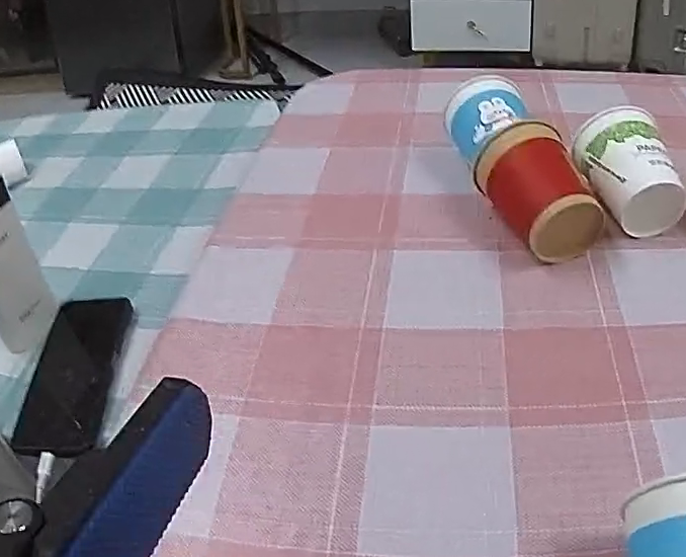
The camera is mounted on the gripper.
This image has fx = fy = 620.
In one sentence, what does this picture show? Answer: It shows several cups on a pink checked tablecloth, next to a green checked cloth with a phone on it.
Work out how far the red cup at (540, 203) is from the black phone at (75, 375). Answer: Around 0.389 meters
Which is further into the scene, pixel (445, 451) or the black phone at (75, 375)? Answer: The black phone at (75, 375)
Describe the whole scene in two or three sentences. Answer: A pink and white checked cloth covers most of the view, with a group of three cups near its top right and part of another cup at the bottom right corner. On the left is a green and white checked cloth with a black phone lying on it. Part of a black and blue device reaches in from the lower left.
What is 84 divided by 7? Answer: 84 divided by 7 is 12.
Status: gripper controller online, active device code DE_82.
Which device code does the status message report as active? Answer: The active device code is DE_82.
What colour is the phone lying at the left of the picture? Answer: Black
